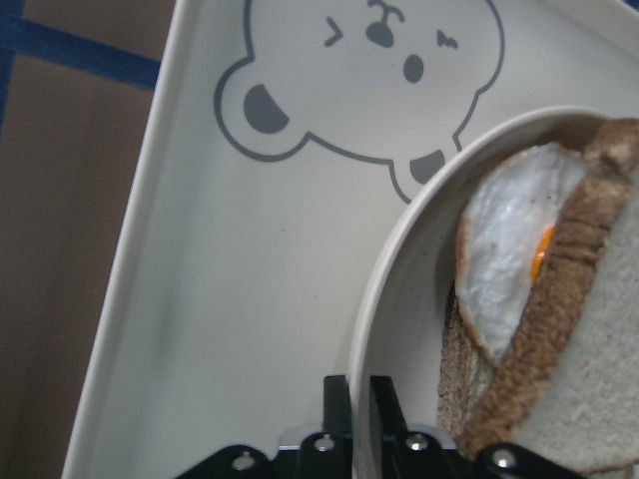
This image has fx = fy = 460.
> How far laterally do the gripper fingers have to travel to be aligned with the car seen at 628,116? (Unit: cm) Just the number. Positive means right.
not in this picture
> Point to a fried egg.
508,240
